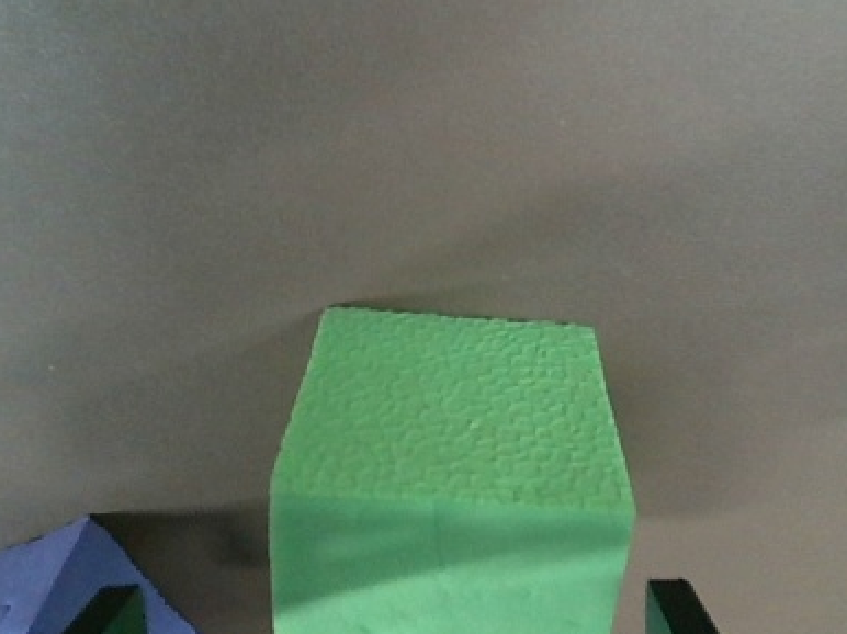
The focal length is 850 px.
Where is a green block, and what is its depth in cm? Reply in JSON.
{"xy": [453, 510], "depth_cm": 13.7}
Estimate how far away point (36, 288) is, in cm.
18.6
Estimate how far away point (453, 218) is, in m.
0.18
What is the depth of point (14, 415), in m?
0.20
